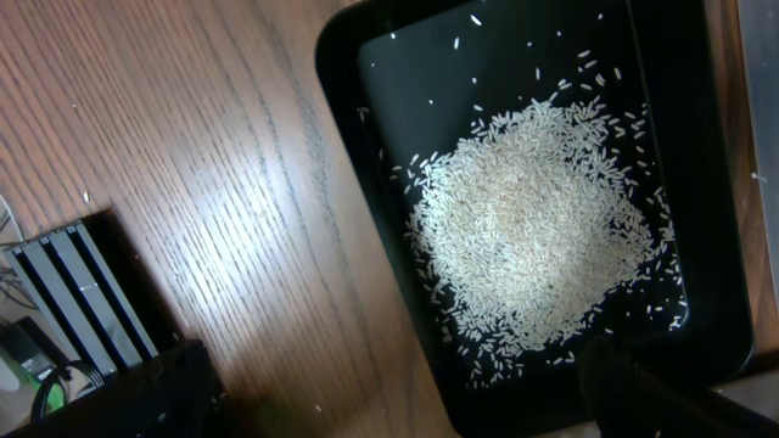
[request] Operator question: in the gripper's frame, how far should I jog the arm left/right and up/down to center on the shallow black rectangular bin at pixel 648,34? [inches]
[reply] To line the gripper up with the shallow black rectangular bin at pixel 648,34 in its own frame, it should move 5.7 in to the right and 2.7 in up.
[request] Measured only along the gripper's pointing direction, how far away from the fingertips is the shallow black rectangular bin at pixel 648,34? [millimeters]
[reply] 174 mm.
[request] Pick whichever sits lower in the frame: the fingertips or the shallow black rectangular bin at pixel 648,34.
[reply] In the frame, the fingertips appear lower than the shallow black rectangular bin at pixel 648,34.
